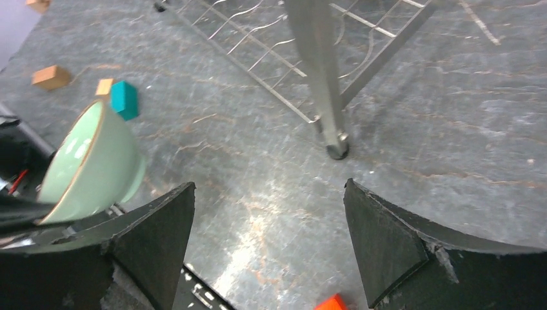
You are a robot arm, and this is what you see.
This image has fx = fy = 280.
> Is the teal block less than 40 centimetres away from the gripper tips or not? (yes/no)
Yes
> how far ahead along the gripper direction is the pale green bowl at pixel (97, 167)
Roughly is fine. Answer in a sentence.
The approach depth from the fingertips to the pale green bowl is about 5 centimetres.
> Right or left: which way to slide the gripper toward the pale green bowl? Answer in a sentence.
In the photo, the pale green bowl is found to the left of the gripper.
